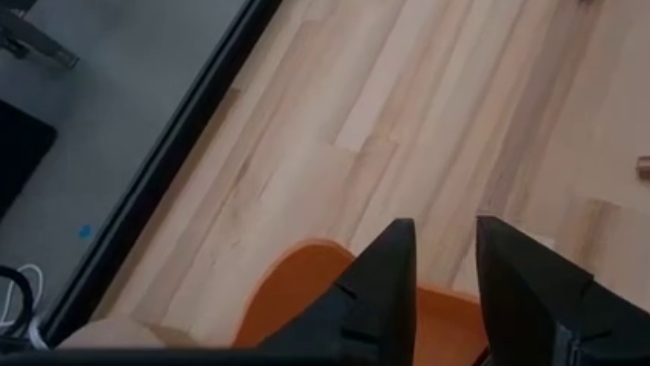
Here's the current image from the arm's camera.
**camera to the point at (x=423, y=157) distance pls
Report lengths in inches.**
12.0 in

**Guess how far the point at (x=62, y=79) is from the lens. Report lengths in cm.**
251.7 cm

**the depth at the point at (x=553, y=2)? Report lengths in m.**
0.301 m

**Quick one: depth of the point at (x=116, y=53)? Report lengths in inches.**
93.8 in

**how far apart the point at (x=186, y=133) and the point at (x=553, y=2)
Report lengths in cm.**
29.5 cm

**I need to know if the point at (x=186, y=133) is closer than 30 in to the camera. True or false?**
true

